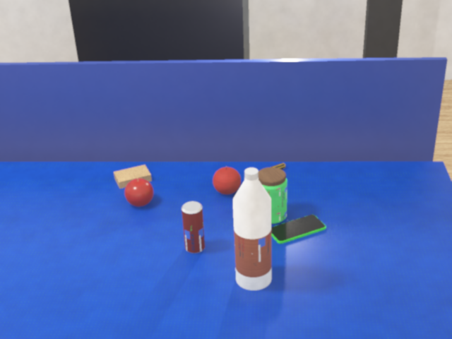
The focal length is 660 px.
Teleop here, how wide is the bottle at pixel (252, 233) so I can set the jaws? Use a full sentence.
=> To grasp the bottle at pixel (252, 233), the gripper must open about 8 centimetres.
